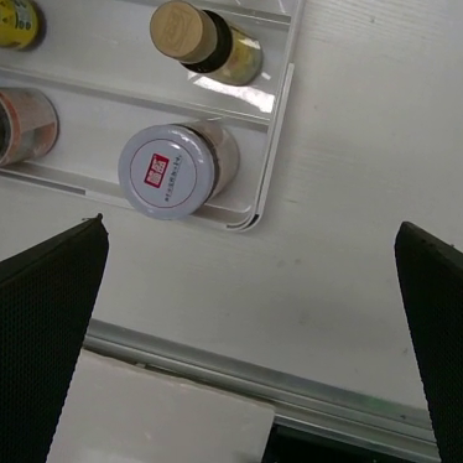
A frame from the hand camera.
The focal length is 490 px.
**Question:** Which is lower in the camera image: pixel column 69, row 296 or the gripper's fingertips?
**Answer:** pixel column 69, row 296

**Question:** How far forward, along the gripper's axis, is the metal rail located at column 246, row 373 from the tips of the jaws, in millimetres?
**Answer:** about 58 mm

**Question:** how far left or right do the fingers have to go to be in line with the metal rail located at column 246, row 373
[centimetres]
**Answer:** left 1.5 cm

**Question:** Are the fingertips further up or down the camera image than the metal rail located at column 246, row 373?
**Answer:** up

